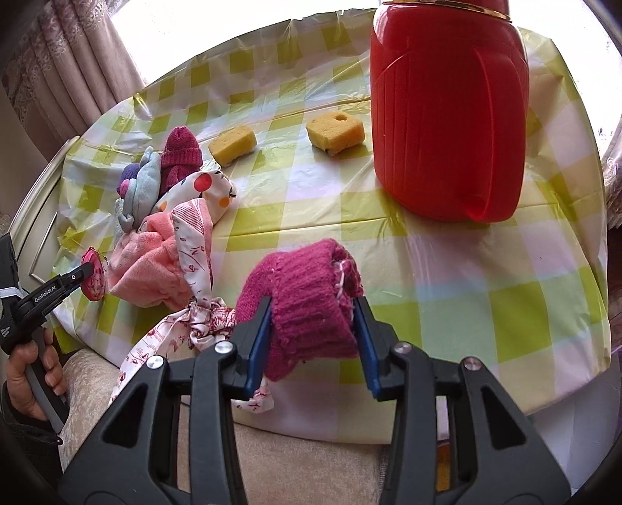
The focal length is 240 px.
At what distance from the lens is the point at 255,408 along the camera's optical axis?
0.114 meters

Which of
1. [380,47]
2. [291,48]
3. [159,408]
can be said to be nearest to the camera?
[159,408]

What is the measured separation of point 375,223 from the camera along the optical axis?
19.9 cm

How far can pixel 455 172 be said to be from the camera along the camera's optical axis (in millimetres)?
134

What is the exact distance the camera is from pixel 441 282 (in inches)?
6.14

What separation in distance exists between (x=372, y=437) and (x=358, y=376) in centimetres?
4.5

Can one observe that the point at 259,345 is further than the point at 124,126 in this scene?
No

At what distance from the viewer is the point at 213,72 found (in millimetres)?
410

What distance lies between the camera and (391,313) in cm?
15.4

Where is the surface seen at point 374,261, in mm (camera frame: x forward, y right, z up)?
(180, 46, -15)

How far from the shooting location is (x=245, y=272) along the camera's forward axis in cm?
20.4

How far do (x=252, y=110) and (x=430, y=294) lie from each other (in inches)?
17.24

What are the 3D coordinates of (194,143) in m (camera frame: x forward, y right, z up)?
(0.271, -0.159, 0.131)

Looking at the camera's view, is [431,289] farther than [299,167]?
No

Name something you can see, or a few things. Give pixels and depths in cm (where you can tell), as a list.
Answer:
- pouch (94, 280)
- tall red jug (447, 109): 10.5 cm
- magenta knit roll (307, 280): 9.8 cm

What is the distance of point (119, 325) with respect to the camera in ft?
0.675

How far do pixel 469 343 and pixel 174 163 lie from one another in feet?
1.175

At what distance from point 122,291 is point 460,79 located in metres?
0.293
